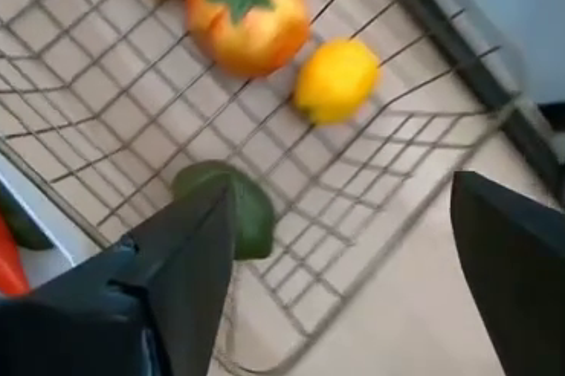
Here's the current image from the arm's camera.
[request] Scanning the image left to right, which of the tomato at column 246, row 0 or the yellow lemon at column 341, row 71 would the arm reach last?
[reply] The yellow lemon.
[request] After rotating the image 180 degrees, does the tomato at column 246, row 0 appear to the left of the yellow lemon?
[reply] No.
